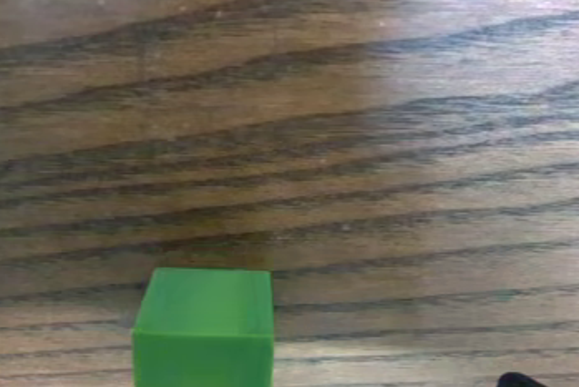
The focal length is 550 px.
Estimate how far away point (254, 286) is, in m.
0.11
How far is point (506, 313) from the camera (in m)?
0.12
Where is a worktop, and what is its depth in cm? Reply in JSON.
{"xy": [520, 127], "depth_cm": 10.6}
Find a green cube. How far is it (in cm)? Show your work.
Position in the image: (206, 351)
Edges: (133, 357), (272, 357)
Size in the image = 272 - 133 = 139 px
Real size: about 2.5 cm
Depth = focal length * real size / size in the image = 550 * 2.5 / 139 = 9.9 cm
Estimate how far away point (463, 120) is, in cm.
10.5
